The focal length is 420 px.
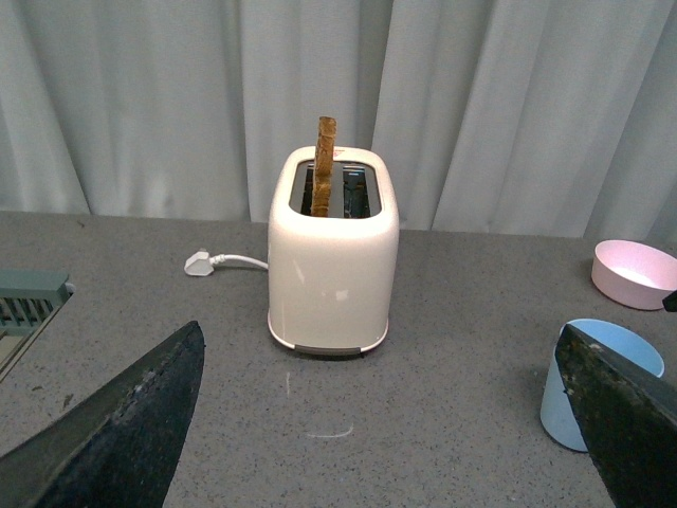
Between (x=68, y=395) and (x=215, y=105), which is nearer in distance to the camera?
(x=68, y=395)

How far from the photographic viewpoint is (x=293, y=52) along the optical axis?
571 mm

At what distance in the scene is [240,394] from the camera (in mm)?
423

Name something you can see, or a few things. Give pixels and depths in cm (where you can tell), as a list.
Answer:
- pink bowl (635, 273)
- white plug (202, 261): 57.9 cm

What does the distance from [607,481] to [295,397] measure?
366 mm

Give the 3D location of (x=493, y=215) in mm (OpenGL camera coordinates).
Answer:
(262, 75, -710)

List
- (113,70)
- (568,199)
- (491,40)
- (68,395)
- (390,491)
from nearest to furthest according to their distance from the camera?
(390,491) < (68,395) < (491,40) < (113,70) < (568,199)

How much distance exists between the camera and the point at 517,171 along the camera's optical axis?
0.667m

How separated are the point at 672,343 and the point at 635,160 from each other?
0.990ft

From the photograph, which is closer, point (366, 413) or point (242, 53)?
point (366, 413)

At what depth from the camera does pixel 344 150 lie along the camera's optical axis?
0.542 metres

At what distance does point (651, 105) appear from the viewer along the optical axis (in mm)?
617

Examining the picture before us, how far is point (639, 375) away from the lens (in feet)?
0.260

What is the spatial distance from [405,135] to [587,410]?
1.920ft

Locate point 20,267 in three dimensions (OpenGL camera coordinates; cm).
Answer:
(-44.5, -1.0, -58.6)

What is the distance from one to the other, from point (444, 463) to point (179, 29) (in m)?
0.605

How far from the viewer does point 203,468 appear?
0.358m

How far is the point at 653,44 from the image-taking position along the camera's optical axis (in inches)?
21.98
